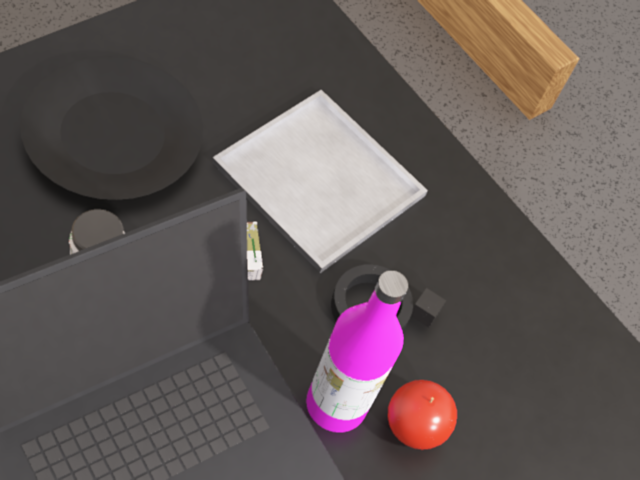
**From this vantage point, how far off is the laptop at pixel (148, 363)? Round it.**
About 4 ft.

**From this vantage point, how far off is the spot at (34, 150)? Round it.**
About 5 ft.

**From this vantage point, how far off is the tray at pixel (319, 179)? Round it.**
About 5 ft.

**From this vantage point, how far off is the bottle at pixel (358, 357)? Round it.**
About 4 ft.

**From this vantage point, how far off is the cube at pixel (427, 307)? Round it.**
About 5 ft.

